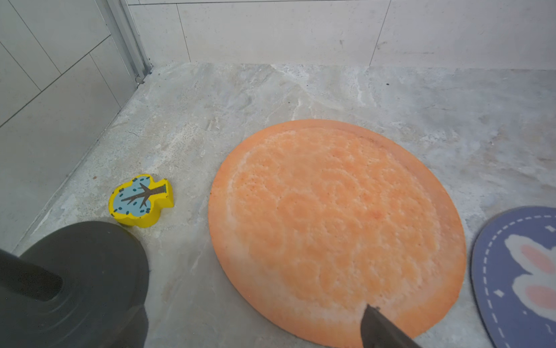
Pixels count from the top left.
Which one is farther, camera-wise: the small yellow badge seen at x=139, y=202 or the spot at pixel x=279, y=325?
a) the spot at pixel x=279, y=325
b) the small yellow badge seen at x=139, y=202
b)
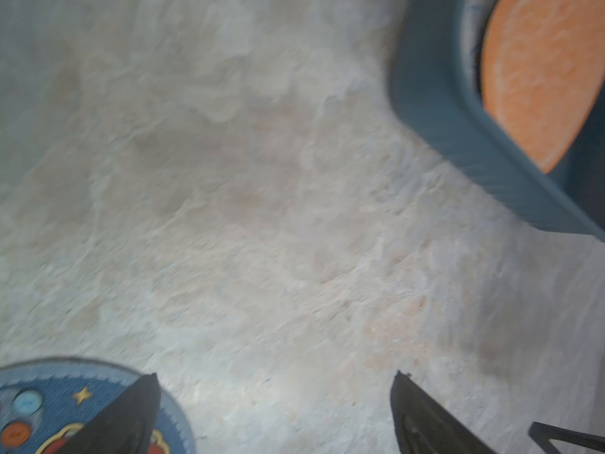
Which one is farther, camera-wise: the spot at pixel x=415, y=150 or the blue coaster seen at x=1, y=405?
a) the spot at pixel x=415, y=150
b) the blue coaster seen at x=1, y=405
a)
